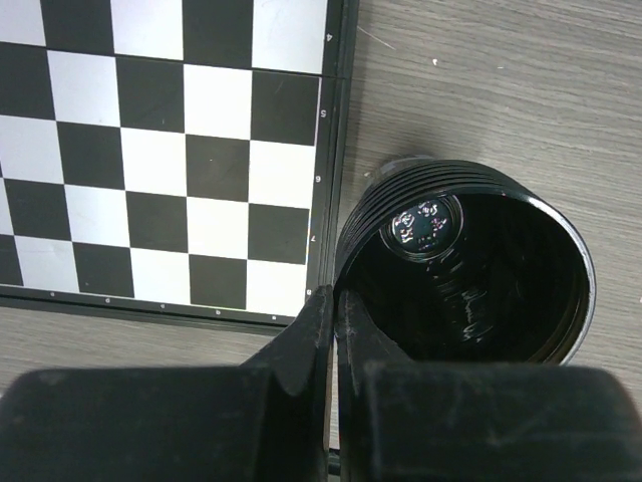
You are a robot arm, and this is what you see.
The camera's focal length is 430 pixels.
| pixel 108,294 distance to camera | 0.278 m |
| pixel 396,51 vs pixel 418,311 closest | Pixel 418,311 |
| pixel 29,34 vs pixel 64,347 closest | Pixel 29,34 |
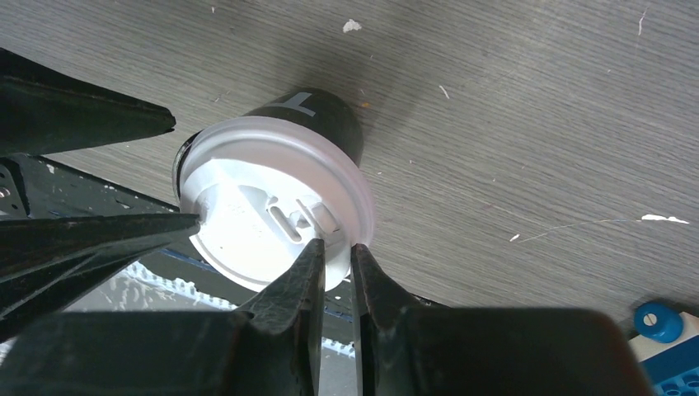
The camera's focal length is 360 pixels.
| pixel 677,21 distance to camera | 0.168 m |
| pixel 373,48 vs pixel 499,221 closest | Pixel 373,48 |
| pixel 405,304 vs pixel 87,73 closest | Pixel 405,304 |
